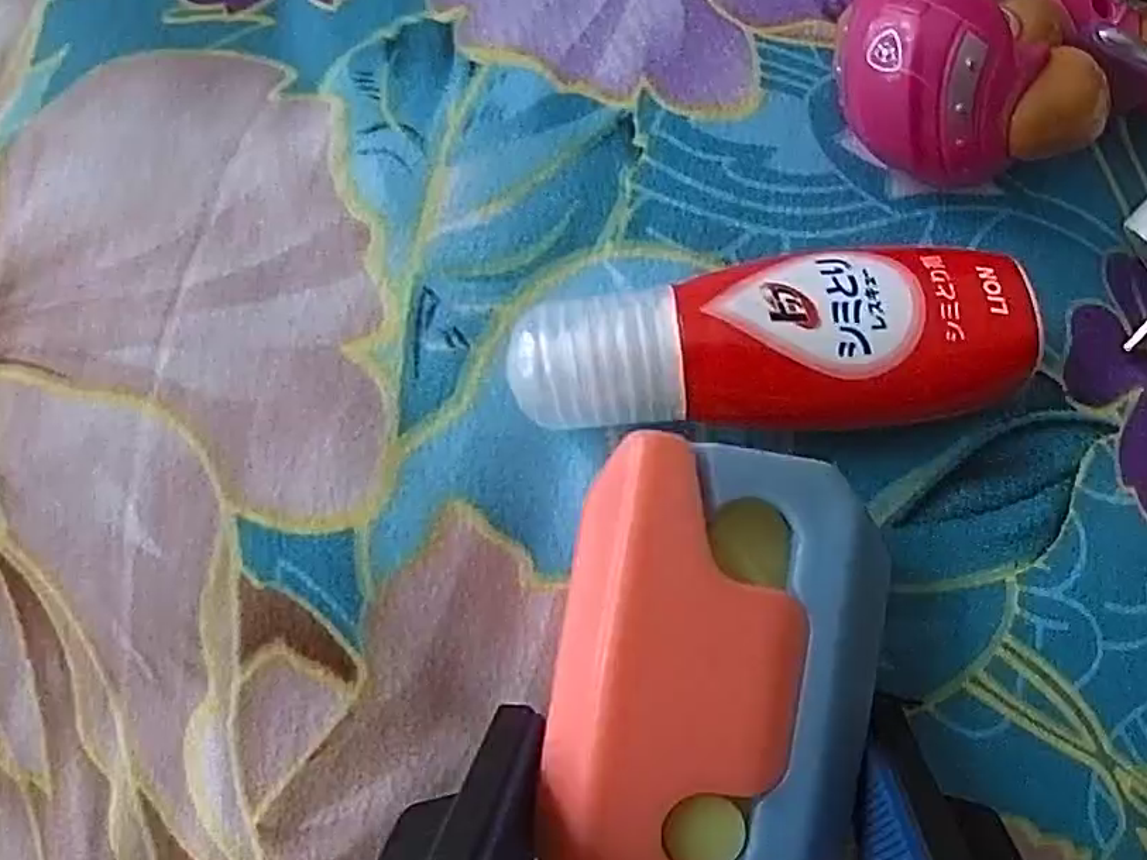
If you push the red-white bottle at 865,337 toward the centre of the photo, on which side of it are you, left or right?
right
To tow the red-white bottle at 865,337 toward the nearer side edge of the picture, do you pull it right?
yes
